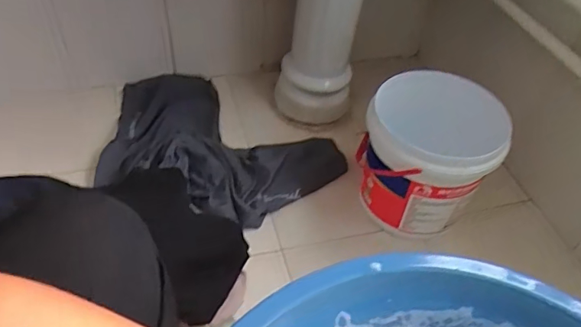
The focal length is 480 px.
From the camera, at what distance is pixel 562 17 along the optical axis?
957 mm

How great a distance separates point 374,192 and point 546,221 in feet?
1.35

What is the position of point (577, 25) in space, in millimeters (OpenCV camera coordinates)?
(560, -269, 940)

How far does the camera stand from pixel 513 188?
114.0cm

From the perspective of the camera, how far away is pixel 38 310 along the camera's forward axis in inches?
11.43

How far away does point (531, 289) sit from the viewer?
1.539 feet

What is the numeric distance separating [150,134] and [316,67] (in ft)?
1.53

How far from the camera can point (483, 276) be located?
0.48 metres

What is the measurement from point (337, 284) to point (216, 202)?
0.59 m

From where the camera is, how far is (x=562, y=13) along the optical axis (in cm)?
95.3

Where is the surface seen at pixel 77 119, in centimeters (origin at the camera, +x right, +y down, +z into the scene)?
(-59.1, -12.2, 133.7)

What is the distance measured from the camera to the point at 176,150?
3.249 feet

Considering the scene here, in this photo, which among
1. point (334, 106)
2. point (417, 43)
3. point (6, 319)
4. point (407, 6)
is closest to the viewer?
point (6, 319)

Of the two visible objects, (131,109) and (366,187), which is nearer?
(366,187)

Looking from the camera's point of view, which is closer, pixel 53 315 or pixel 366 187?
pixel 53 315

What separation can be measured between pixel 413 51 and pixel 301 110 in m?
0.53

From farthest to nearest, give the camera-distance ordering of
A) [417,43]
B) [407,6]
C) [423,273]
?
1. [417,43]
2. [407,6]
3. [423,273]

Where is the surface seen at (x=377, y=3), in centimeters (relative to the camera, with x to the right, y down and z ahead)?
(24.0, -44.3, 133.2)

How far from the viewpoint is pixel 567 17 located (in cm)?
94.8

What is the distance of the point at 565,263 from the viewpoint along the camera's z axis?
103.3 centimetres

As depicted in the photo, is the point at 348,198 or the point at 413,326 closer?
the point at 413,326

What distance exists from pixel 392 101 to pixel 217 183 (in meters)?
0.42

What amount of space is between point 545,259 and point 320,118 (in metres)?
0.61
